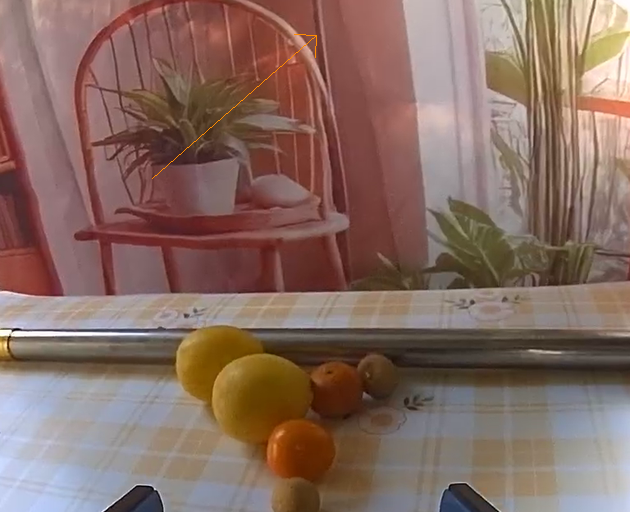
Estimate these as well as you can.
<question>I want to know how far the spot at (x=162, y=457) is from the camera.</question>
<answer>It's 0.375 meters away.</answer>
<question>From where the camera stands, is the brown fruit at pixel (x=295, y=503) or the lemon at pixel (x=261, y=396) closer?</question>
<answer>It looks like the brown fruit is nearer.</answer>
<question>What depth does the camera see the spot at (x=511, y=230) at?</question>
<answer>Around 0.792 meters.</answer>
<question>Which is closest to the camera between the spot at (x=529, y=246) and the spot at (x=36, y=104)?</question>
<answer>The nearer one is the spot at (x=529, y=246).</answer>
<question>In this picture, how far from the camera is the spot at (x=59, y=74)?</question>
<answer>I'd say 0.884 meters.</answer>
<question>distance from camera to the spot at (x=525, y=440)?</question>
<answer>0.342 meters or so.</answer>
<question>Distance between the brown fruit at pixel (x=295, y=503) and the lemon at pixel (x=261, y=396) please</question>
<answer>Somewhere around 0.076 meters.</answer>
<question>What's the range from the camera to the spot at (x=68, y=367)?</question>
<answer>Estimated at 0.499 meters.</answer>
